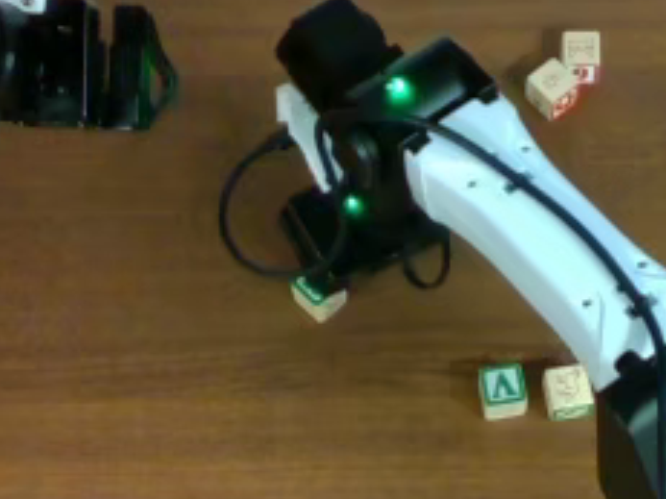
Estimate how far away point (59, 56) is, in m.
0.690
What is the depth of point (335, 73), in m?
0.764
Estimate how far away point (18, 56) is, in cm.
66.7
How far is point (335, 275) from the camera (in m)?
0.852
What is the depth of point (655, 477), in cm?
60.3
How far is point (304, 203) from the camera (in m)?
0.862
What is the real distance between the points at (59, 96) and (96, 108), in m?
0.020
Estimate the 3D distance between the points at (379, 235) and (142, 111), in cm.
19.4
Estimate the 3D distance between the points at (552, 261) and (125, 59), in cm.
25.6
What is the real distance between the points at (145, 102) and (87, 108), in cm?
3.2
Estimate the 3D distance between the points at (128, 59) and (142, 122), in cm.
3.4
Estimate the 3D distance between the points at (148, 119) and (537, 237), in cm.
22.4
